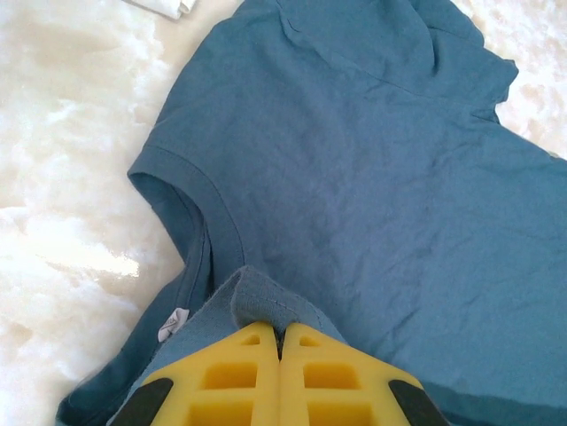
Need the farther of the point at (46,57) and the point at (515,333) from the camera.
The point at (515,333).
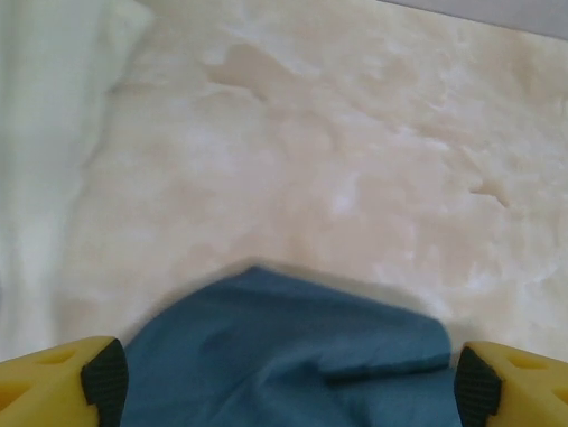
Need the farther of the point at (299,361) and the point at (318,104) from the camera.
The point at (318,104).
